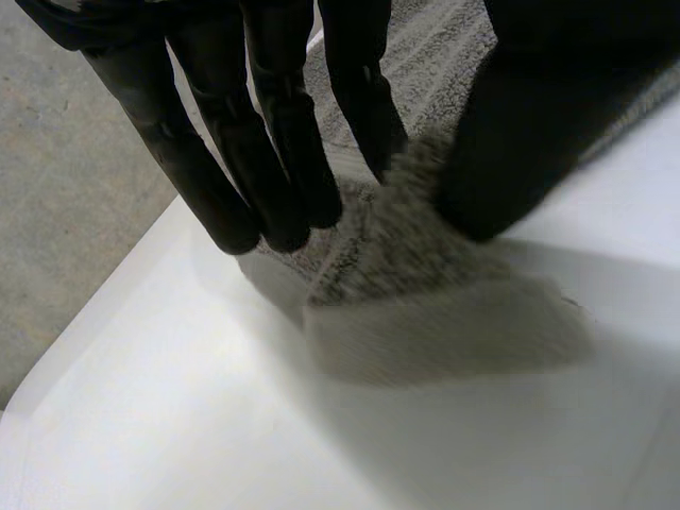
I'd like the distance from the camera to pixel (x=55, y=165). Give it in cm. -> About 47 cm
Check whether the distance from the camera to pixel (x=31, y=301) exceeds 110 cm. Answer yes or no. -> No
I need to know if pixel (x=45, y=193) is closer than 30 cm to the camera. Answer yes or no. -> No
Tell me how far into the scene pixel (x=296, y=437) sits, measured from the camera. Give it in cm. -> About 13 cm
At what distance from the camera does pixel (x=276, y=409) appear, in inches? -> About 6 in
